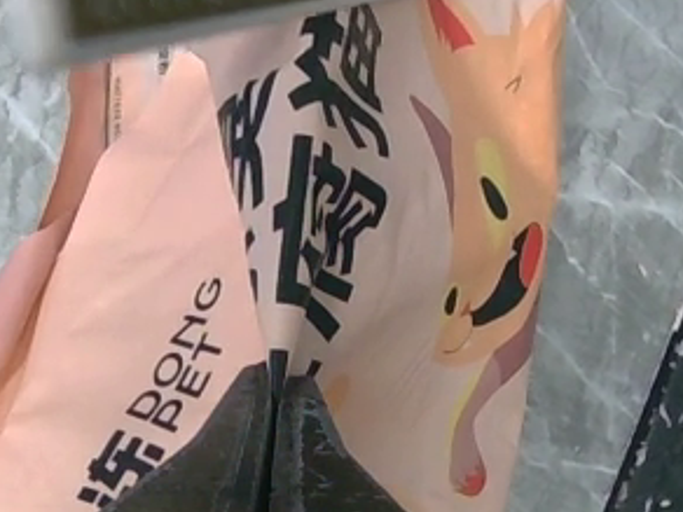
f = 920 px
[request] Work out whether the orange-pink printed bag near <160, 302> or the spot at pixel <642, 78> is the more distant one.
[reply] the spot at pixel <642, 78>
